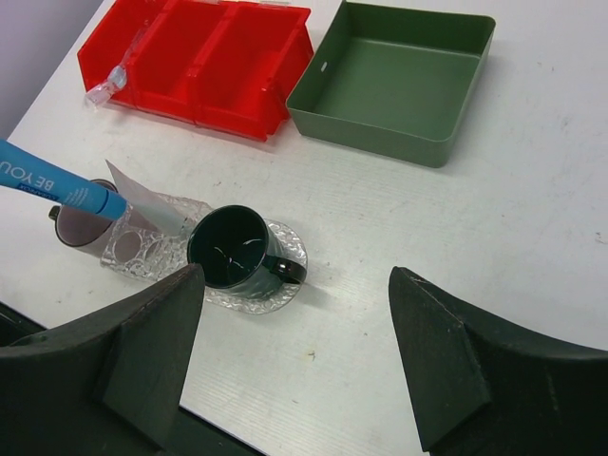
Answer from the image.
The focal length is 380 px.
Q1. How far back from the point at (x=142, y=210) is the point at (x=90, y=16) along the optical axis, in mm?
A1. 463 mm

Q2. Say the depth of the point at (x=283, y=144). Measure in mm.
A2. 512 mm

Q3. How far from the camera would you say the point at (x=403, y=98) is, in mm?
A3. 487 mm

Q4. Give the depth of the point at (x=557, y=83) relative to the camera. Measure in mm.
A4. 441 mm

